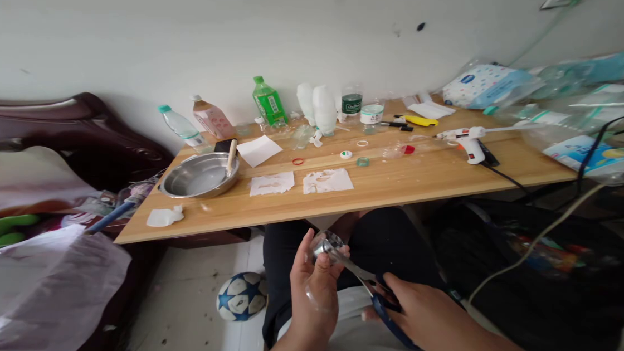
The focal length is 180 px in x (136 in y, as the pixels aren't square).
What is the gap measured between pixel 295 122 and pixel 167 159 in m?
0.648

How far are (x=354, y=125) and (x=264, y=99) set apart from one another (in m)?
0.320

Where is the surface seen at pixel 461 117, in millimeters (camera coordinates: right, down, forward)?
(466, -241, 571)

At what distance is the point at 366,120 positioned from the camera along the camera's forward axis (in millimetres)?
515

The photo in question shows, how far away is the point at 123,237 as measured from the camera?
1.235ft

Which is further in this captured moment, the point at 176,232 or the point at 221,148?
the point at 221,148

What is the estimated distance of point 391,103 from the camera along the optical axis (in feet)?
2.257

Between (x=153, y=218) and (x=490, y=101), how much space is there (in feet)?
3.223

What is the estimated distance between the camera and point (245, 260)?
0.977 m

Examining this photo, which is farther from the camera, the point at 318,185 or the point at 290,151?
the point at 290,151

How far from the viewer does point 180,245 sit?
3.255ft

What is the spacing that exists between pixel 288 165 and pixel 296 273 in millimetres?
332

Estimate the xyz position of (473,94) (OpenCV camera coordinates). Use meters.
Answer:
(0.493, -0.328, 0.563)

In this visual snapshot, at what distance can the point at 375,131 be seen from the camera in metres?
0.572

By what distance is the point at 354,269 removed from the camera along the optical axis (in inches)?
10.12

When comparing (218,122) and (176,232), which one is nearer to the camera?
(176,232)

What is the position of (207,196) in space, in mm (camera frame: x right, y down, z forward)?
(-252, 67, 416)

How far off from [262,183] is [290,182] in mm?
77

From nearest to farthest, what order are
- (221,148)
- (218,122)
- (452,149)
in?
(452,149) < (218,122) < (221,148)

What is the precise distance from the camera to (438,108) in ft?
1.972

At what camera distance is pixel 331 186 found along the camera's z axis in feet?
1.381

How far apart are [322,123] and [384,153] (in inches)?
8.50

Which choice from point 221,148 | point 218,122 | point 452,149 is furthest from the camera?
point 221,148
